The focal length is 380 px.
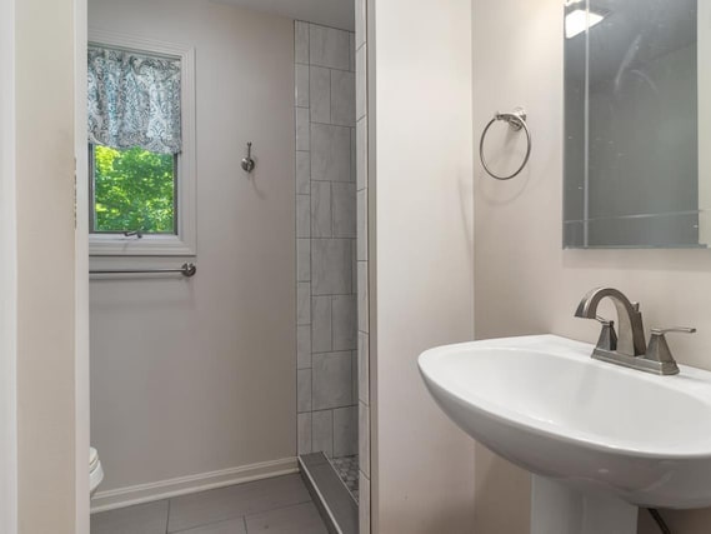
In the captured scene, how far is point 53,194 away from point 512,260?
1.13 metres

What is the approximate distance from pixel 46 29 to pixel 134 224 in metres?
1.26

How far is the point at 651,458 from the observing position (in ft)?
1.33

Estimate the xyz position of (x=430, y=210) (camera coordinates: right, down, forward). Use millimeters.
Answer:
(245, -183, 1228)

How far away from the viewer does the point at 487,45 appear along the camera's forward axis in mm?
1202

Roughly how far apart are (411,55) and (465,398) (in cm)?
106

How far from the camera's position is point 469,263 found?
1276mm

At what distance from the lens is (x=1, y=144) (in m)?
0.69

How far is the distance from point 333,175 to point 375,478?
60.6 inches

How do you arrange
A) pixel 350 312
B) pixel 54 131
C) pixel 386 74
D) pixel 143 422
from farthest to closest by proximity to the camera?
pixel 350 312
pixel 143 422
pixel 386 74
pixel 54 131

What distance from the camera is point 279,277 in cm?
204

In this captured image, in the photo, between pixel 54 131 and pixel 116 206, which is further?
pixel 116 206

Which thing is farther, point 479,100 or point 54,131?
point 479,100

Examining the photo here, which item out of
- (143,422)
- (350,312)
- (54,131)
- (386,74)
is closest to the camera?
(54,131)

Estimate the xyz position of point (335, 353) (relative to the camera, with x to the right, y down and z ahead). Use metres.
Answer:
(-0.11, 0.49, 2.16)

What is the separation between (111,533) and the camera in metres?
1.61

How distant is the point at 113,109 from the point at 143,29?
410 millimetres

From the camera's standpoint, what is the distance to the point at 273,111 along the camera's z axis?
2025mm

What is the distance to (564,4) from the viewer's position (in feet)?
3.18

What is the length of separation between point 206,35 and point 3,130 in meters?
1.53

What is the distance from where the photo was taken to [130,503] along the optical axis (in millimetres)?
1788

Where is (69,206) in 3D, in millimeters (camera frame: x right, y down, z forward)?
(-571, -120, 783)
